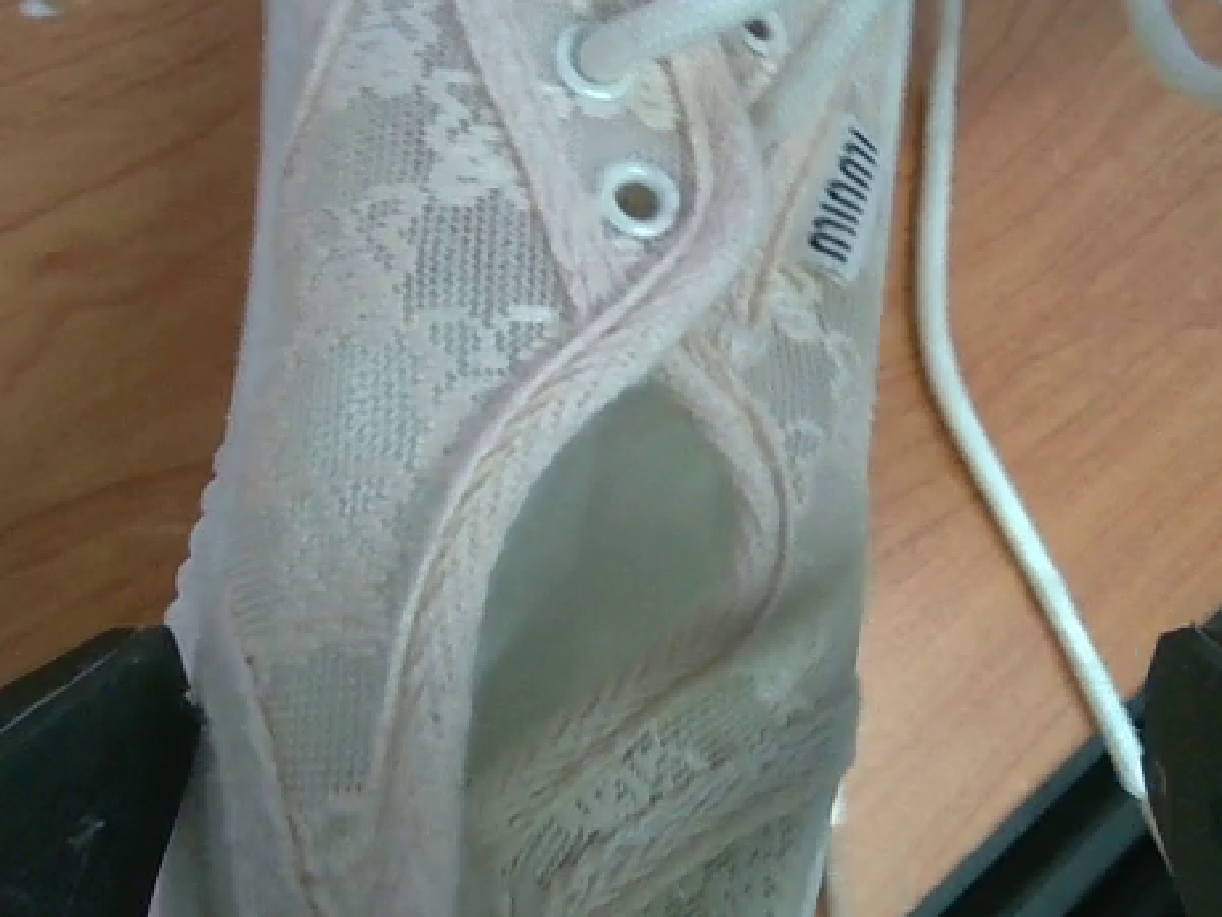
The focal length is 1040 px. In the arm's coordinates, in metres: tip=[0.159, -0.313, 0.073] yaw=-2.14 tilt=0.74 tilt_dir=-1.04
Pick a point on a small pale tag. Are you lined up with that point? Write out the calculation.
Small pale tag: pixel (836, 234)
Where the gripper would land if lowered straight down: (666, 694)
Offset right in the picture ≈ 0.021 m
Offset up in the picture ≈ 0.047 m
Picture right, in the arm's axes = (cos(yaw), sin(yaw)) = (cos(-2.14), sin(-2.14)) = (-0.539, -0.842)
Picture up, in the arm's axes = (-sin(yaw), cos(yaw)) = (0.842, -0.539)
Move = offset right × picture right + offset up × picture up = 0.021 × (-0.539, -0.842) + 0.047 × (0.842, -0.539) = (0.028, -0.043) m
New position = tip + move = (0.159, -0.313) + (0.028, -0.043) = (0.187, -0.356) m
Distance to move = √(0.028² + (-0.043)²) = 0.051 m
Lined up (within 0.02 m)? 0.051 ≥ 0.02, so no
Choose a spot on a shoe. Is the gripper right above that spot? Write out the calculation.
Shoe: pixel (518, 613)
Where the gripper would land if lowered straight down: (666, 694)
Offset right in the picture ≈ -0.014 m
Offset up in the picture ≈ 0.007 m
Picture right, in the arm's axes = (cos(yaw), sin(yaw)) = (cos(-2.14), sin(-2.14)) = (-0.539, -0.842)
Picture up, in the arm's axes = (-sin(yaw), cos(yaw)) = (0.842, -0.539)
Move = offset right × picture right + offset up × picture up = -0.014 × (-0.539, -0.842) + 0.007 × (0.842, -0.539) = (0.013, 0.008) m
New position = tip + move = (0.159, -0.313) + (0.013, 0.008) = (0.172, -0.305) m
Distance to move = √(0.013² + 0.008²) = 0.015 m
Lined up (within 0.02 m)? 0.015 < 0.02, so yes
